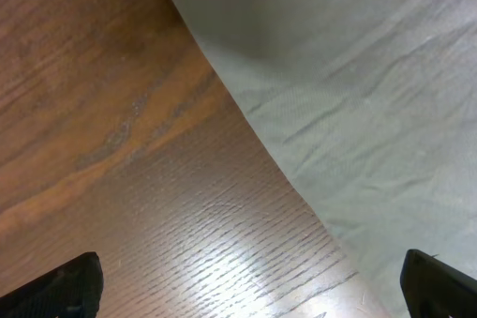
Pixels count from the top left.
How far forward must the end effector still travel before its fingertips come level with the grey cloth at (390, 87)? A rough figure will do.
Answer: I'd say 12 centimeters.
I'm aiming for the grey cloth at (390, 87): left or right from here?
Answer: Going by the photo, right.
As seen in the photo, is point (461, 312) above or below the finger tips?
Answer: Point (461, 312) appears below the finger tips in the photo.
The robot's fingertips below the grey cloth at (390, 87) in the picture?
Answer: Yes.
